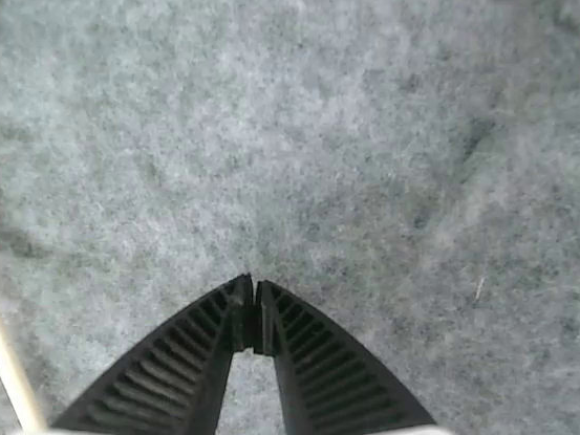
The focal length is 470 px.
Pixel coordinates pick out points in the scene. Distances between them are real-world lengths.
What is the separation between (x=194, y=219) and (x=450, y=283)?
7.2 cm

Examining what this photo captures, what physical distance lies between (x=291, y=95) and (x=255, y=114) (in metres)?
0.011

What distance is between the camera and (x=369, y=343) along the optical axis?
0.430ft

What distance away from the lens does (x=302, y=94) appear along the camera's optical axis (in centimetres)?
12.5

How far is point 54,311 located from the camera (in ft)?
0.432

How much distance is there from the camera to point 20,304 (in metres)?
0.131

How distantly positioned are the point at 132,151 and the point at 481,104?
0.093 meters

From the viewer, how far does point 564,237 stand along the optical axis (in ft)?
0.418

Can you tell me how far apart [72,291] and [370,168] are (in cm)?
8.8

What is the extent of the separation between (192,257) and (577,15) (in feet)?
0.391

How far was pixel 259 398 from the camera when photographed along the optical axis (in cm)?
13.4

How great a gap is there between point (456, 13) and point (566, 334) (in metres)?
0.091

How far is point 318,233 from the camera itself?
129mm

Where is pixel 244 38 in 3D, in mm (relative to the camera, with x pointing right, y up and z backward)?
(-12, 47, -124)

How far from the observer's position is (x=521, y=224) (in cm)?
12.7

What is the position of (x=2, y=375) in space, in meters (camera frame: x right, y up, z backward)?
(-0.077, -0.042, -0.126)

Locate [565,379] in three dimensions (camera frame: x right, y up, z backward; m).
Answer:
(0.076, -0.045, -0.131)

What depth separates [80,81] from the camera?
125 mm
